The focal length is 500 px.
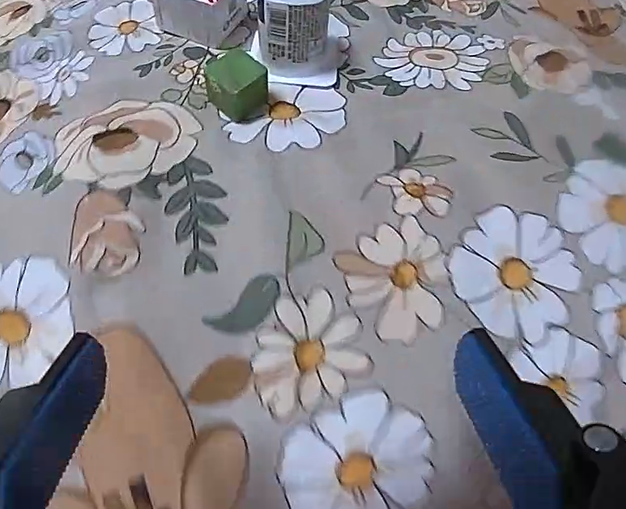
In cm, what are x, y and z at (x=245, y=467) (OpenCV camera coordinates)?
(-2.7, 8.9, 19.2)

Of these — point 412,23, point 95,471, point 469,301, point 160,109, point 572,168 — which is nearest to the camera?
point 95,471

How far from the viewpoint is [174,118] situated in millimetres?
294

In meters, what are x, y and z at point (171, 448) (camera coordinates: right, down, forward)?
(-0.059, 0.084, 0.196)

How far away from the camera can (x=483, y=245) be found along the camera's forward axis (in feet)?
0.800

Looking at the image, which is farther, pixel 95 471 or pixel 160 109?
pixel 160 109

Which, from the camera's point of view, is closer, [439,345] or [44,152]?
[439,345]

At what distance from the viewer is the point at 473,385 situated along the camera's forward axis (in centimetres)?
11.2

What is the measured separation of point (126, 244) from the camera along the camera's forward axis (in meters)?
0.242

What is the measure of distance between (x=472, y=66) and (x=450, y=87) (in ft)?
0.105

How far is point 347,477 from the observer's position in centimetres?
18.9

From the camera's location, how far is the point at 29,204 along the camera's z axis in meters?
0.254

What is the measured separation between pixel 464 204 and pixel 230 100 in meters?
0.150

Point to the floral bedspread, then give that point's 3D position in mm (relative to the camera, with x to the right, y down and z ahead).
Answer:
[198, 220], at (-59, -17, 253)

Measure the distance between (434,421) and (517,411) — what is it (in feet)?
0.386

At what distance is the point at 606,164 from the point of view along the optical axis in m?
0.268

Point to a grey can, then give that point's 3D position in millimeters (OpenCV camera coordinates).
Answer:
(293,15), at (-11, -144, 277)

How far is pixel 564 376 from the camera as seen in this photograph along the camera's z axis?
20.6 centimetres

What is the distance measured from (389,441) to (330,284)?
78 millimetres
